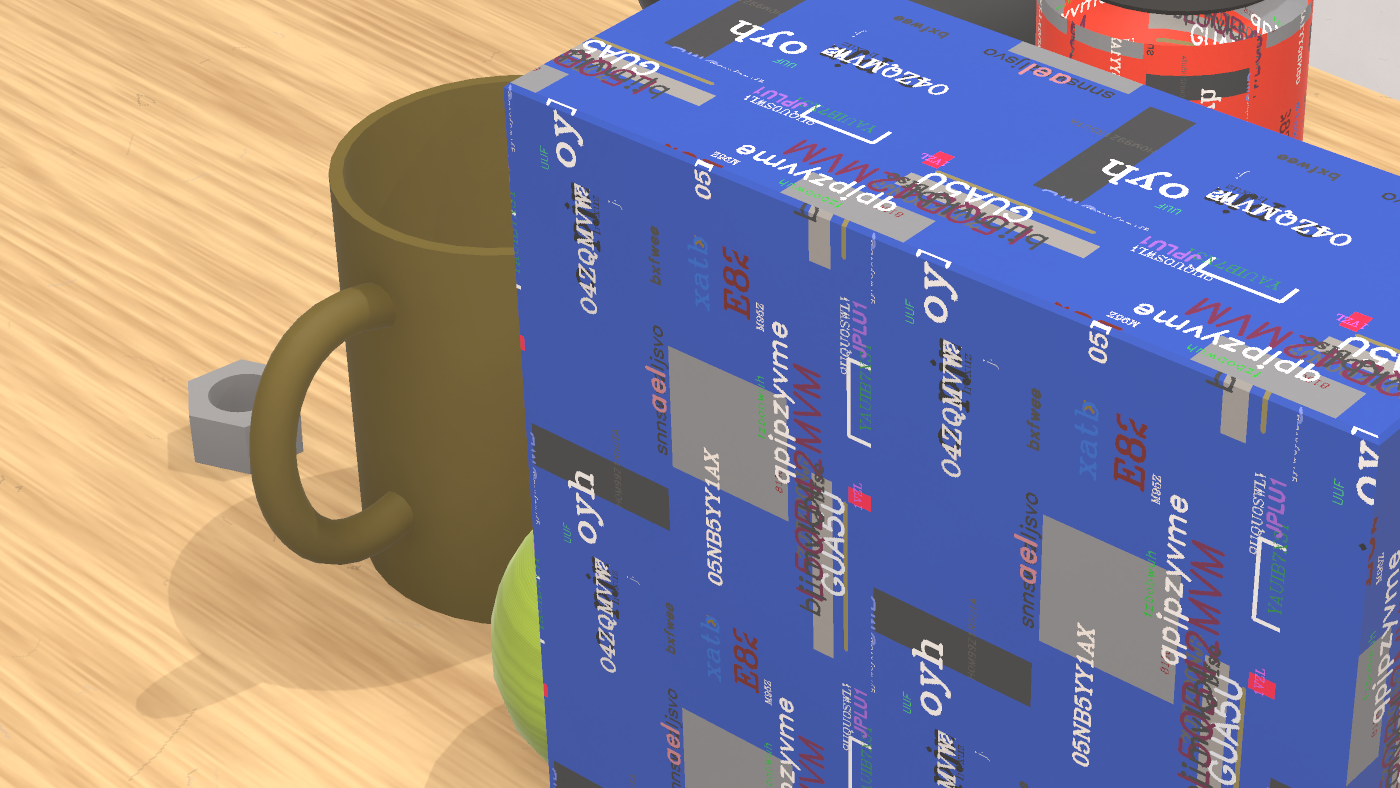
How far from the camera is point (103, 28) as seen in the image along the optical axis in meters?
1.010

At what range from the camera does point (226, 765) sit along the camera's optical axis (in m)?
0.730

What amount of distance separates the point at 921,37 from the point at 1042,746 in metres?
0.115

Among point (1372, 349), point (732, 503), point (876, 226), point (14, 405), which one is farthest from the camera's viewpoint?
point (14, 405)

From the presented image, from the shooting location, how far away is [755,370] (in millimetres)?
536

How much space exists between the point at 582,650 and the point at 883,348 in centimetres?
11.1

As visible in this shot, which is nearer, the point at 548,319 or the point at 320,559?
the point at 548,319

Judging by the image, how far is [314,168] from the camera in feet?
3.080

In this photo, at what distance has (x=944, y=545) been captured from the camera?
52.5 cm

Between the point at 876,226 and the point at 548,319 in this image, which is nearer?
the point at 876,226

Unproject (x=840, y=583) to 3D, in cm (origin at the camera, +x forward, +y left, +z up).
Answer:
(54.5, -2.2, -3.0)

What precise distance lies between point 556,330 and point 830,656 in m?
0.069

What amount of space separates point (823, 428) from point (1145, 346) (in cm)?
6.9

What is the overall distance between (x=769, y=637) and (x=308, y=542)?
200 millimetres

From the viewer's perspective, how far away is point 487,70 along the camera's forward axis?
982mm

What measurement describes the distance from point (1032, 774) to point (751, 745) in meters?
0.062

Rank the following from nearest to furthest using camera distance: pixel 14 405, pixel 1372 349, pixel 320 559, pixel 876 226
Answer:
pixel 1372 349, pixel 876 226, pixel 320 559, pixel 14 405

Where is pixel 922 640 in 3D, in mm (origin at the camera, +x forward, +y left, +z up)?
(538, -34, -38)

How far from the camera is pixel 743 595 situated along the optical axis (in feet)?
1.847

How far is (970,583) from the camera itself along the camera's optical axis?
20.65 inches

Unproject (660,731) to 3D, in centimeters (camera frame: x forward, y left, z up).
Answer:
(59.5, 0.7, -5.8)

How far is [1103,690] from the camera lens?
51.5 cm

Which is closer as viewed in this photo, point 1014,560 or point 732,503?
point 1014,560
